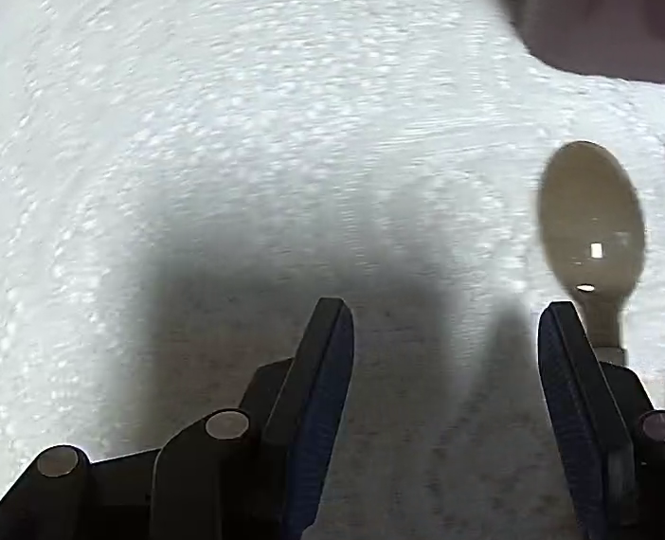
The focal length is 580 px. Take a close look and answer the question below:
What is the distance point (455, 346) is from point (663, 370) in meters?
0.058

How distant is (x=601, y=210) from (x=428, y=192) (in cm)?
5.0

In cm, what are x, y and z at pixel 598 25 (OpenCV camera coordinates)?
(7.5, -6.9, 14.3)

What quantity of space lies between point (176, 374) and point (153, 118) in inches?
3.10

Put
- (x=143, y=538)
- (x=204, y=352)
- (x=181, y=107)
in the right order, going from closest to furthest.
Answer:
(x=143, y=538), (x=204, y=352), (x=181, y=107)

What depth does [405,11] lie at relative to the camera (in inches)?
7.06

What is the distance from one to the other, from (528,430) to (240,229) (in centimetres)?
9.3

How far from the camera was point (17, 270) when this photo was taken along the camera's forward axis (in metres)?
0.163

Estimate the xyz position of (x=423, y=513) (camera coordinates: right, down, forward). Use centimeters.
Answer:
(2.0, 6.1, 13.5)

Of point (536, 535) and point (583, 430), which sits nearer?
point (583, 430)

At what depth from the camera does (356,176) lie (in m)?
0.163

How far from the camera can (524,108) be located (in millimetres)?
165

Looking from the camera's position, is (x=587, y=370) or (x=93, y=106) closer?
(x=587, y=370)

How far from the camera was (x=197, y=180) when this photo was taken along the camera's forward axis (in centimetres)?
16.7

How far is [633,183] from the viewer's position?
154mm

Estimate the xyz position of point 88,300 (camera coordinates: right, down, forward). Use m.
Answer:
(-0.071, 0.011, 0.158)

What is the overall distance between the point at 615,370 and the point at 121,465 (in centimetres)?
8.3

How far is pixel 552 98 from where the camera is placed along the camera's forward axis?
0.165 m

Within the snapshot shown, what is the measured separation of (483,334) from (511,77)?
0.082 metres

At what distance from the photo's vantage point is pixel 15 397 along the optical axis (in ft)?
0.498

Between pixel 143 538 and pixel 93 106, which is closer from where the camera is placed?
pixel 143 538

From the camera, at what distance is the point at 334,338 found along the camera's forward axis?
111 mm

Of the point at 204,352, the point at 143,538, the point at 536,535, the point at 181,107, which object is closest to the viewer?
the point at 143,538
